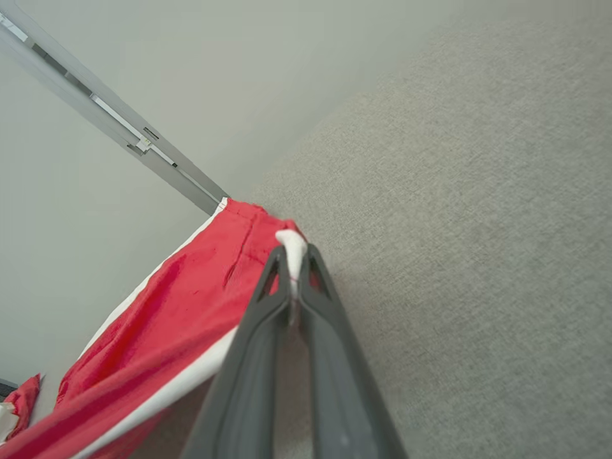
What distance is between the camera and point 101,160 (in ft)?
2.209

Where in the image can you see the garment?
(174,319)

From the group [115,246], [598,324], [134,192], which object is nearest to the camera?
[598,324]

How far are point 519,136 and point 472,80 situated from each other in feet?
0.308

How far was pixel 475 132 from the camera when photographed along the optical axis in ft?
0.763

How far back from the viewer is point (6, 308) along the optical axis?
825mm

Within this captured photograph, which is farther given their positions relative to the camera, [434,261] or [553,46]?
[553,46]

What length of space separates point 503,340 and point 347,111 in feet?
1.030

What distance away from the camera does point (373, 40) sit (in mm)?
667

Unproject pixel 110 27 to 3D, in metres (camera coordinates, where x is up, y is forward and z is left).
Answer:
(0.378, 0.548, 0.364)

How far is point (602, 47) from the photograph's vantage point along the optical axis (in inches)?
8.34

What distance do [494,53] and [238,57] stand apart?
1.637 feet

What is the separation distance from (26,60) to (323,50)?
58.2cm

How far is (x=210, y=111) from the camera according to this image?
670 mm

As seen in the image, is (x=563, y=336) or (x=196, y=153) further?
(x=196, y=153)

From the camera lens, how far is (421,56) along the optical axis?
36.0 cm

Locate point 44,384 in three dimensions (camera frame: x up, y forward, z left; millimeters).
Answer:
(-269, 500, 453)

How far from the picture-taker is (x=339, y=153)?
0.329 m
